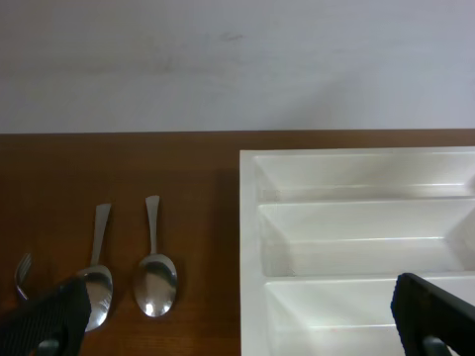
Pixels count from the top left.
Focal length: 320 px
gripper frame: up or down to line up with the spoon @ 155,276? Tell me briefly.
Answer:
It's down.
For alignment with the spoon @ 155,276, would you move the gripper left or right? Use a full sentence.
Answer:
From the hand's current position, the spoon @ 155,276 is to the left.
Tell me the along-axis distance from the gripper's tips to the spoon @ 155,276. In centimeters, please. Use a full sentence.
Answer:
Depth-wise, along the approach, the spoon @ 155,276 lies in front of the fingers by 15.8 centimeters.
